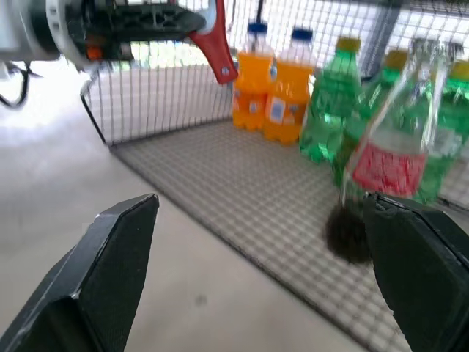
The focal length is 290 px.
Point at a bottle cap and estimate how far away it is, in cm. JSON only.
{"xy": [347, 44], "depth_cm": 33.7}
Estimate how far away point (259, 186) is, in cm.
33.8
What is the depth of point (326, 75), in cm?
35.6
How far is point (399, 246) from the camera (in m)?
0.08
